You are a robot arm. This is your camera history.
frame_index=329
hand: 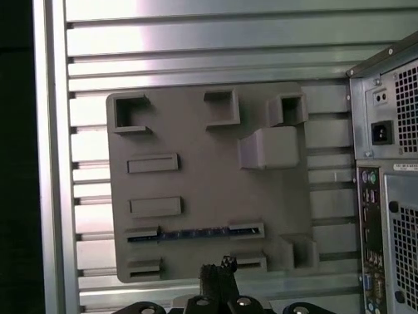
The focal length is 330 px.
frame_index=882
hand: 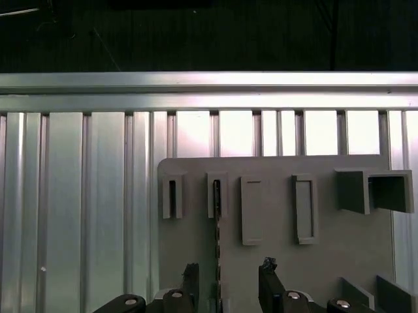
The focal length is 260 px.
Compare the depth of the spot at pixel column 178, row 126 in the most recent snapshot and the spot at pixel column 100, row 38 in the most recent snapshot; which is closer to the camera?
The spot at pixel column 178, row 126 in the most recent snapshot
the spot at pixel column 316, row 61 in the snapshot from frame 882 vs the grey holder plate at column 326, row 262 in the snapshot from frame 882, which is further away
The spot at pixel column 316, row 61 in the snapshot from frame 882
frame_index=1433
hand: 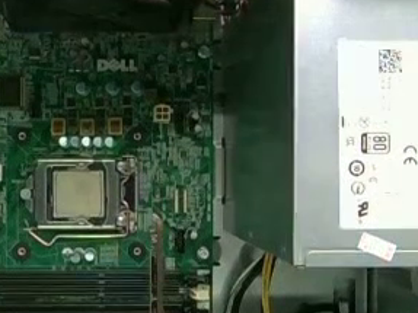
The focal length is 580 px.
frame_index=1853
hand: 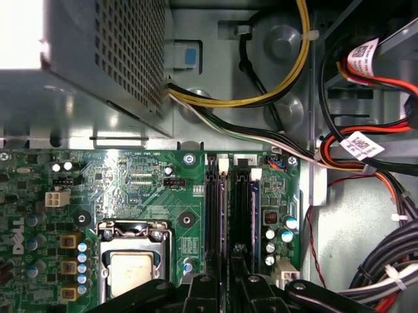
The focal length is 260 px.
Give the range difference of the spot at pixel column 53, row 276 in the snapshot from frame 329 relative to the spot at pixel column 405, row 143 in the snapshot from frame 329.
About 4.9 cm
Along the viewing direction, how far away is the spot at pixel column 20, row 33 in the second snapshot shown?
About 106.5 cm
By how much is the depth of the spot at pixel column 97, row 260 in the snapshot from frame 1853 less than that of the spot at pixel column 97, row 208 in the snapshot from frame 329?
18.1 cm
